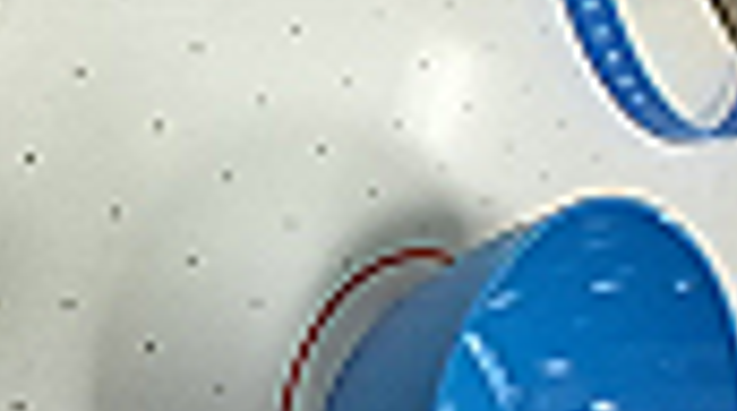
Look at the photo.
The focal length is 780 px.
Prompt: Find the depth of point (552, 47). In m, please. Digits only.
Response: 0.337

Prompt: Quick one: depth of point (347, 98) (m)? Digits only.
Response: 0.249

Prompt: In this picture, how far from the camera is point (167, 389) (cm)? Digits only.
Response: 19.8

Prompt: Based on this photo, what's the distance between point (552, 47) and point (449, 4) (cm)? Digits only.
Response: 6.6

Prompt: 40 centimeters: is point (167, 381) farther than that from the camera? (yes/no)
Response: No

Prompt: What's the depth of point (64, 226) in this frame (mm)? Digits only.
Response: 180

